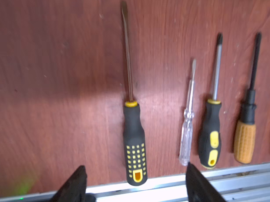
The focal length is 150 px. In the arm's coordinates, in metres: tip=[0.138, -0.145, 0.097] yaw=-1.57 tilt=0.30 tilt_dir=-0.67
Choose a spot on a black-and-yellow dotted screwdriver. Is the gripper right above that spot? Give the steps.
Black-and-yellow dotted screwdriver: pixel (134, 132)
Going straight down, the gripper lands at: (126, 116)
Offset right in the picture ≈ 0.008 m
Offset up in the picture ≈ -0.017 m
Picture right, in the arm's axes = (cos(yaw), sin(yaw)) = (cos(-1.57), sin(-1.57)) = (0.001, -1.000)
Picture up, in the arm's axes = (-sin(yaw), cos(yaw)) = (1.000, 0.001)
Move = offset right × picture right + offset up × picture up = 0.008 × (0.001, -1.000) + (-0.017) × (1.000, 0.001) = (-0.017, -0.008) m
New position = tip + move = (0.138, -0.145) + (-0.017, -0.008) = (0.121, -0.153) m
Distance to move = √((-0.017)² + (-0.008)²) = 0.019 m
Lined up (within 0.02 m)? 0.019 < 0.02, so yes
